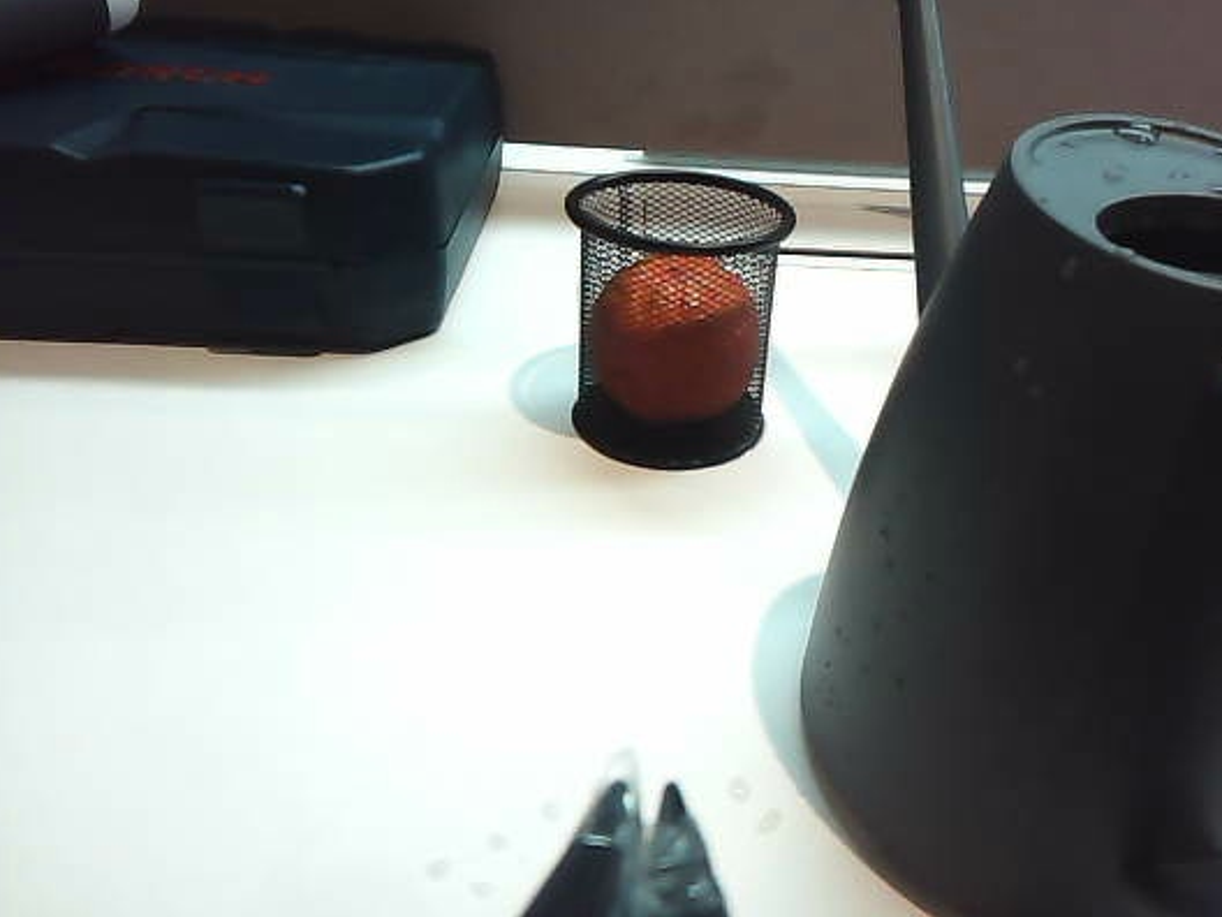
> Guess how far the orange ball is from the lens.
A. 40.1 cm B. 27.9 cm C. 57.7 cm
A.
> What's the actual width across the orange ball?
A. 6.7 cm B. 31.0 cm C. 18.6 cm D. 11.1 cm
A.
> camera to the dark tool case distance pls
A. 44.0 cm B. 210.3 cm C. 96.2 cm D. 20.1 cm
A.
